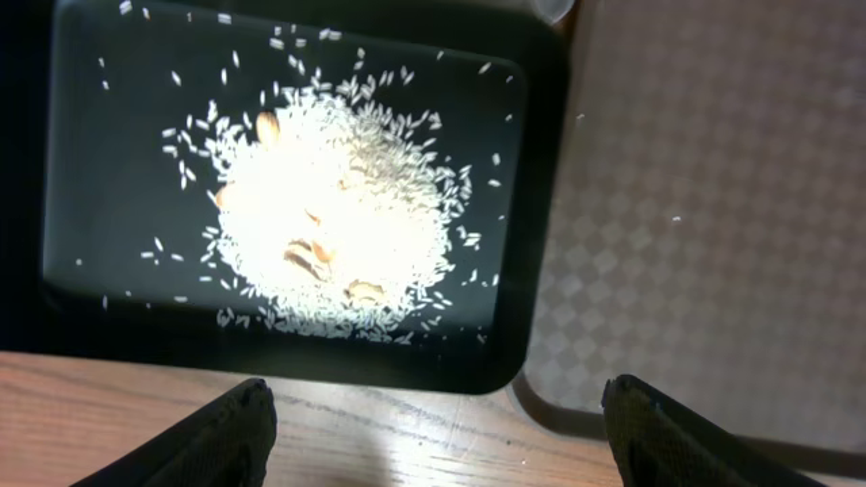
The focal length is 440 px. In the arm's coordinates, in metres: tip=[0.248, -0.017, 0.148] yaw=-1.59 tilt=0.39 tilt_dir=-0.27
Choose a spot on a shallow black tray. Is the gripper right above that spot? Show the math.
Shallow black tray: pixel (56, 319)
Going straight down, the gripper lands at: (407, 281)
Gap right in the image ≈ -0.187 m
Gap up in the image ≈ -0.019 m
Image right, in the arm's axes = (cos(yaw), sin(yaw)) = (cos(-1.59), sin(-1.59)) = (-0.019, -1.000)
Image up, in the arm's axes = (-sin(yaw), cos(yaw)) = (1.000, -0.019)
Move = gap right × image right + gap up × image up = -0.187 × (-0.019, -1.000) + (-0.019) × (1.000, -0.019) = (-0.015, 0.187) m
Target = tip + move = (0.248, -0.017) + (-0.015, 0.187) = (0.233, 0.170) m
Length of the move = √((-0.015)² + 0.187²) = 0.188 m
Lined up (within 0.02 m)? 0.188 ≥ 0.02, so no
